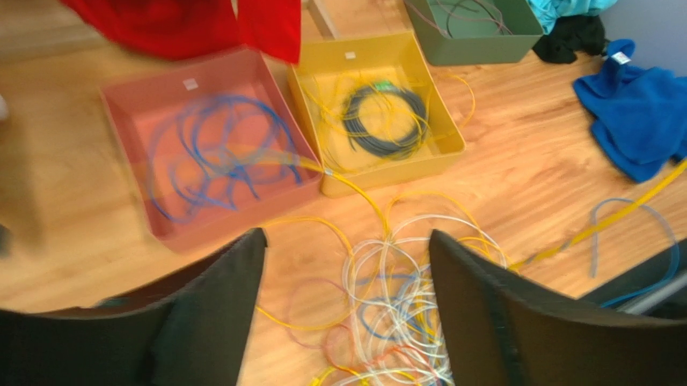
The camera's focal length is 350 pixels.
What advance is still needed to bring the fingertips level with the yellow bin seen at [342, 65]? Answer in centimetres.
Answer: ~39.0 centimetres
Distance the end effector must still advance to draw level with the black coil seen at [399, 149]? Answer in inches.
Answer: ~10.6 inches
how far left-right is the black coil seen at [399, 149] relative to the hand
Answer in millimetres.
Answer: 67 millimetres right
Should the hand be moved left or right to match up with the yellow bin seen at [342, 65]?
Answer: left
